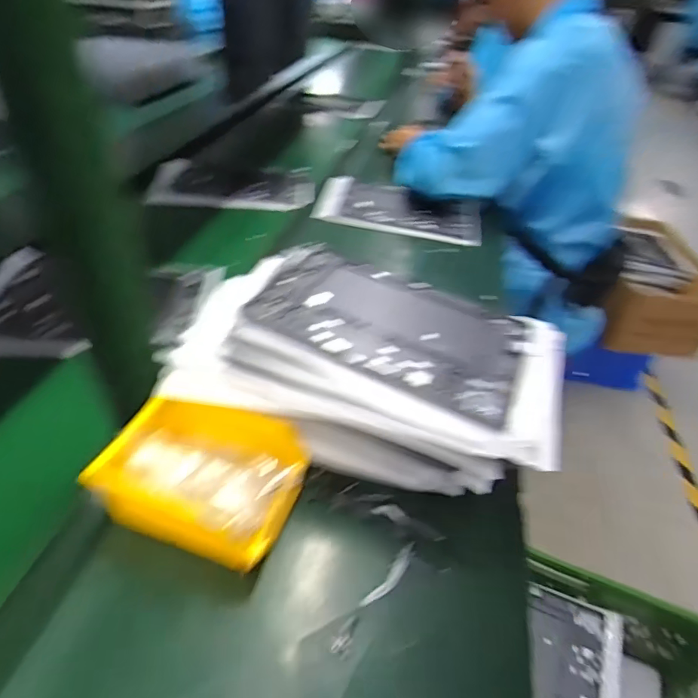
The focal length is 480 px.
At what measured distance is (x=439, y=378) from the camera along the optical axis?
41.3 centimetres

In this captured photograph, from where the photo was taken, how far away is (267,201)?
0.89 metres

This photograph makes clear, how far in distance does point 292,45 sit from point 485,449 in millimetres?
1587

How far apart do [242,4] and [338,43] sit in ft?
3.63

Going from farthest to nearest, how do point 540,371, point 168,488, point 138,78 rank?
1. point 138,78
2. point 540,371
3. point 168,488

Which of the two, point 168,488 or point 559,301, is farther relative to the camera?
point 559,301

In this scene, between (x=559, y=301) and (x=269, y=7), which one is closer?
(x=559, y=301)

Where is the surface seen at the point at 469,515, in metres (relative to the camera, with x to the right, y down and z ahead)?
(0.120, 0.165, 0.473)

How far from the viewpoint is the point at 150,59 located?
58.81 inches

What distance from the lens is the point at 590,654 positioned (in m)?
0.82

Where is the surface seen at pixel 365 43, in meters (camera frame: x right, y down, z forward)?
(0.073, -1.373, 2.145)

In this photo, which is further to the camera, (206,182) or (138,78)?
(138,78)

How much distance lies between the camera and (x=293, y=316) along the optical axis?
457 mm

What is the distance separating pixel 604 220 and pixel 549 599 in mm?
751

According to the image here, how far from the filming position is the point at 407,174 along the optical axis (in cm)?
97.0

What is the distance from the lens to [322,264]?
525 millimetres

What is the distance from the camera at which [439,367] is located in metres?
0.42

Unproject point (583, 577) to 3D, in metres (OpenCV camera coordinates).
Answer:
(0.451, 0.441, 0.919)

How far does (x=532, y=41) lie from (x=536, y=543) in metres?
1.82

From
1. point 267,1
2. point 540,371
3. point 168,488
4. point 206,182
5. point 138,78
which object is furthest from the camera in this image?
point 138,78

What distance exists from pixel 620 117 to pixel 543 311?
1.367 feet

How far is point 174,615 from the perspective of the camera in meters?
0.38

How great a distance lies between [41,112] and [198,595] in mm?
359
